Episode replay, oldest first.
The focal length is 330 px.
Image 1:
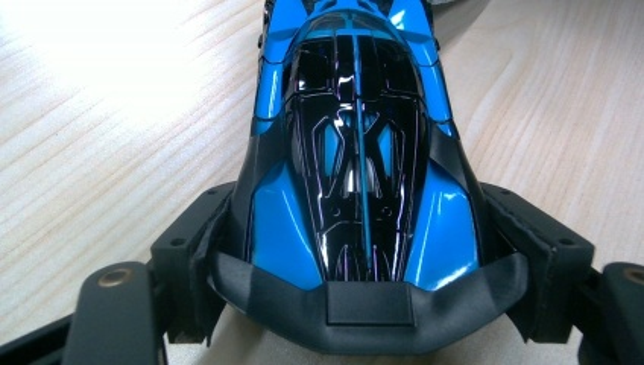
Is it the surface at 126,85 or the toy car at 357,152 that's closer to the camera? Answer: toy car at 357,152
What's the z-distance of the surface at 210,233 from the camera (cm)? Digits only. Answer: 7.1
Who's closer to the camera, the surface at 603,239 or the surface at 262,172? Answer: surface at 262,172
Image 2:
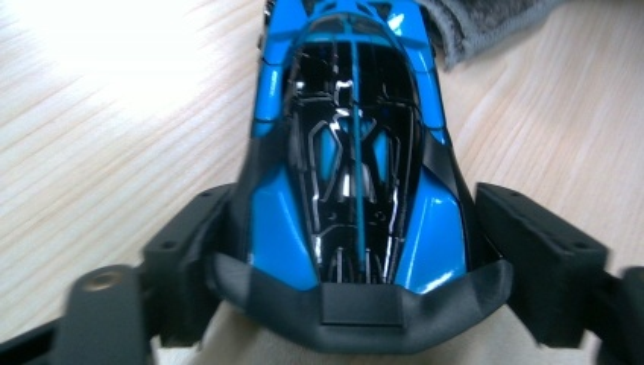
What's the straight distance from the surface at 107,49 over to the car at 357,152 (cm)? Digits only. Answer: 13.9
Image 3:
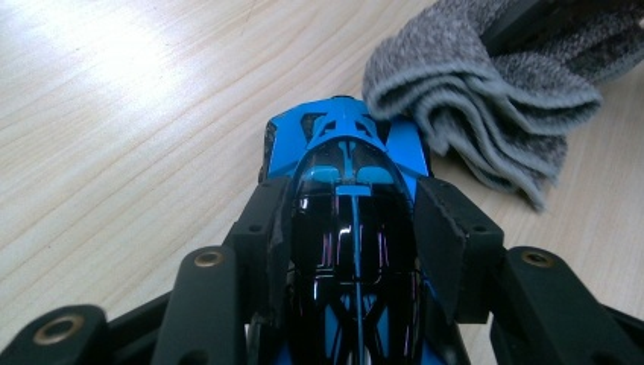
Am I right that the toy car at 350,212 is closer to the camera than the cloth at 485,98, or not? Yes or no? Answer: Yes.
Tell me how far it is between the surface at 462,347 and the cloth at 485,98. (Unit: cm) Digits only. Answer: 9.6
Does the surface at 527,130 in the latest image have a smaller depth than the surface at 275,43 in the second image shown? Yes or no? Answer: No.
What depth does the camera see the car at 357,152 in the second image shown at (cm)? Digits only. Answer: 7.7
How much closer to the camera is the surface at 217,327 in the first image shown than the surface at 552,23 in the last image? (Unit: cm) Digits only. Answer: 4.9
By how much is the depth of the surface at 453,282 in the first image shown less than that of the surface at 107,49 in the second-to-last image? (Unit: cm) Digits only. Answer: 8.6
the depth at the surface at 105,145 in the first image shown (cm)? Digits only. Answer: 12.6
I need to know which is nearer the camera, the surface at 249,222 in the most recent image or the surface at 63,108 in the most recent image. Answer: surface at 249,222 in the most recent image
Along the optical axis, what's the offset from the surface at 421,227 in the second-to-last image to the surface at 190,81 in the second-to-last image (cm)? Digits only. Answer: 6.9
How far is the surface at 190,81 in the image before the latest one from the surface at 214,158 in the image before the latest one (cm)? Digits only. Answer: 4.3
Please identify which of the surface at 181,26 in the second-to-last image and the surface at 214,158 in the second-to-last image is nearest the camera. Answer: surface at 214,158 in the second-to-last image
